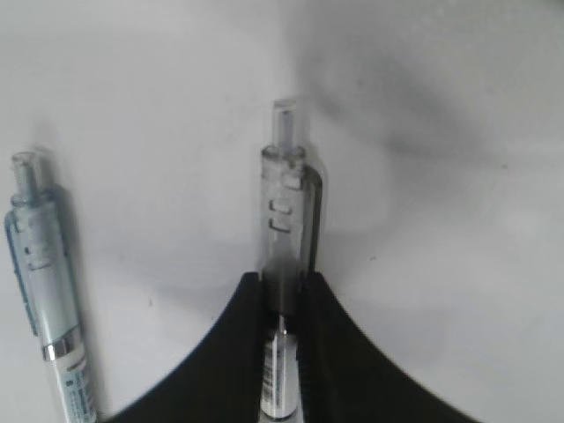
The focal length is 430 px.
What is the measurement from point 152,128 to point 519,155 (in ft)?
0.298

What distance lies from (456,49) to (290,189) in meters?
0.050

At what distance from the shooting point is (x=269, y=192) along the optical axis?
112mm

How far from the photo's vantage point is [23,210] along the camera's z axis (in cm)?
11.3

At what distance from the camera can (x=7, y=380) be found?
0.151 metres

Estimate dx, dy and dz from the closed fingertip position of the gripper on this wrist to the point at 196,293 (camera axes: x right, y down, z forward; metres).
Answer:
(-0.025, 0.004, 0.009)

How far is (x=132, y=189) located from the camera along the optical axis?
4.62 inches

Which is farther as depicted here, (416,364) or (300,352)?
(416,364)

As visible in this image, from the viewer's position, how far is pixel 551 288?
12.1 cm

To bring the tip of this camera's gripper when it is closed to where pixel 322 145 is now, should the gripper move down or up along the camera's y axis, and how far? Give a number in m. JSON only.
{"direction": "up", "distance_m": 0.038}

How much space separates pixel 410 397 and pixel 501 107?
0.070 meters

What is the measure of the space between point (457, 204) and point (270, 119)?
0.175 ft

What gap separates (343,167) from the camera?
0.363 feet

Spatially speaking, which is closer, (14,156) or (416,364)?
(14,156)

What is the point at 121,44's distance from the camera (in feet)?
0.335

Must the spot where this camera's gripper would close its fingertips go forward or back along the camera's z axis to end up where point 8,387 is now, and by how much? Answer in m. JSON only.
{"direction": "forward", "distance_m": 0.031}

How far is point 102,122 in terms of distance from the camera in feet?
0.362

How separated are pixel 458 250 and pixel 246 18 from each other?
0.266 feet

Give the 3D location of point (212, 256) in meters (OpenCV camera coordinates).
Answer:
(-0.020, 0.018, 0.124)

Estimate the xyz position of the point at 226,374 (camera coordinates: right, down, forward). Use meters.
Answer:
(-0.010, 0.030, 0.073)

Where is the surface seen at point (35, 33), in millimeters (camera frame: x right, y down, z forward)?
(-58, -38, 103)

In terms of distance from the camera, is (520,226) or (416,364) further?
(416,364)

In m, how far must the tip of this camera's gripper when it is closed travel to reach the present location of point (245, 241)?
0.015

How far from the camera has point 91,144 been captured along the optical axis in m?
0.113
